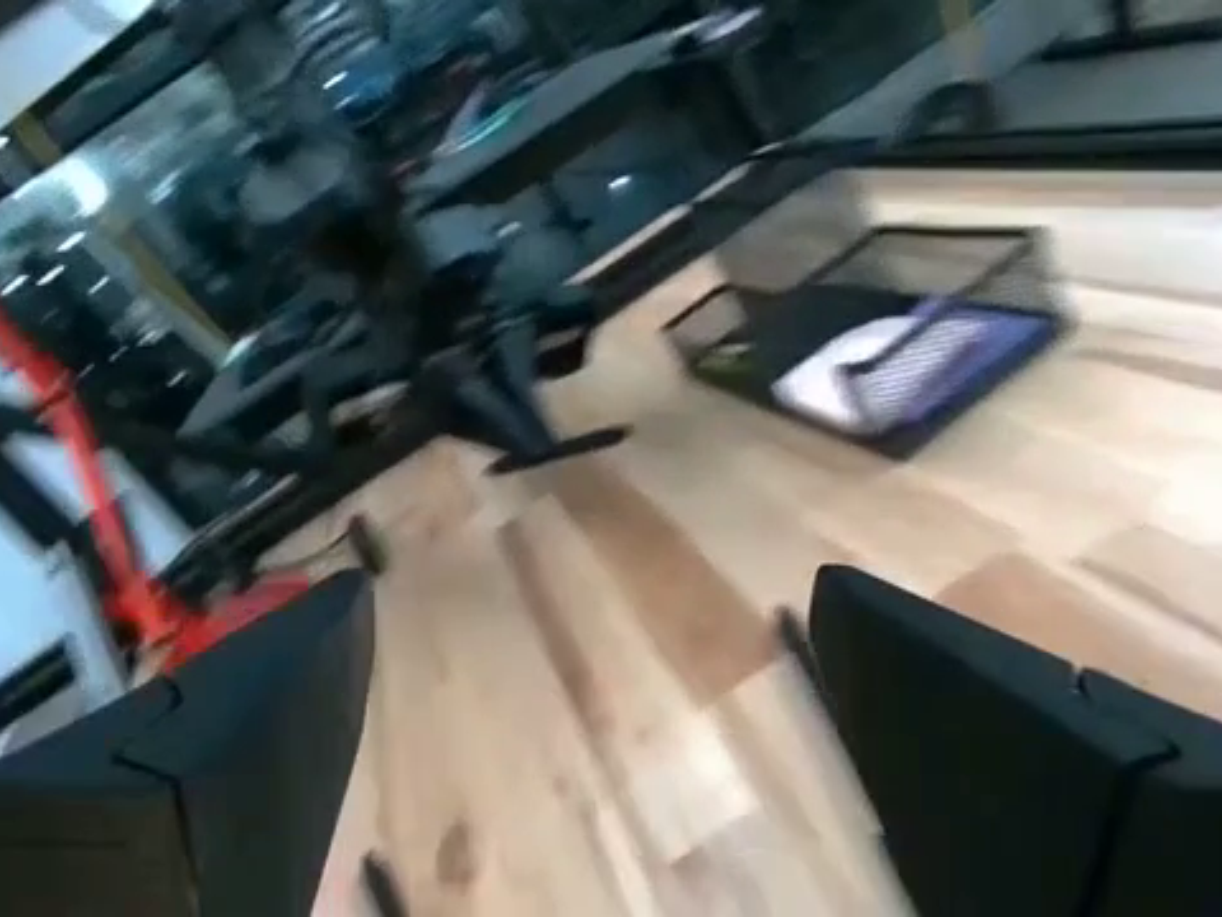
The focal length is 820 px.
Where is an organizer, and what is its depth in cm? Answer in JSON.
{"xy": [752, 332], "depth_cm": 47.5}
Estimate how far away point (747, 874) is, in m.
0.252
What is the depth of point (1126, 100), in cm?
258.0
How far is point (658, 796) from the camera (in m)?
0.295
